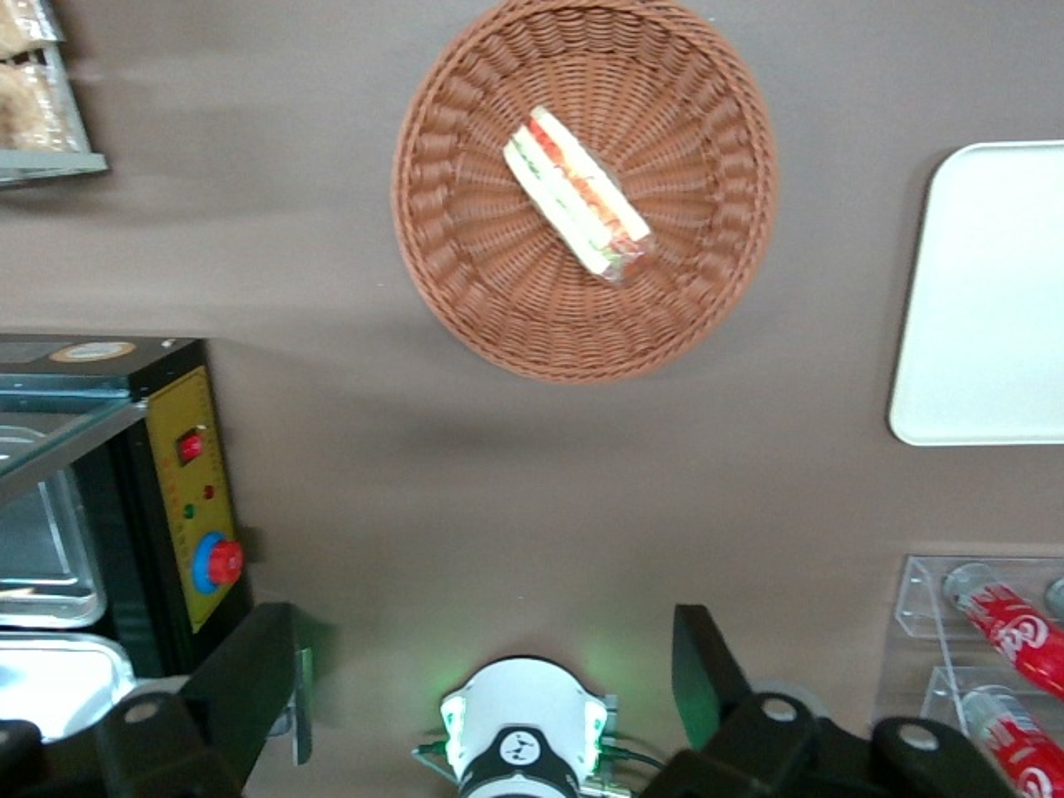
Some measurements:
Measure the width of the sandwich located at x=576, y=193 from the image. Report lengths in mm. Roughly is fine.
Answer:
53mm.
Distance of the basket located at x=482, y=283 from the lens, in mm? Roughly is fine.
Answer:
562mm.
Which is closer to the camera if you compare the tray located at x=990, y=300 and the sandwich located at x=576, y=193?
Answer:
The sandwich.
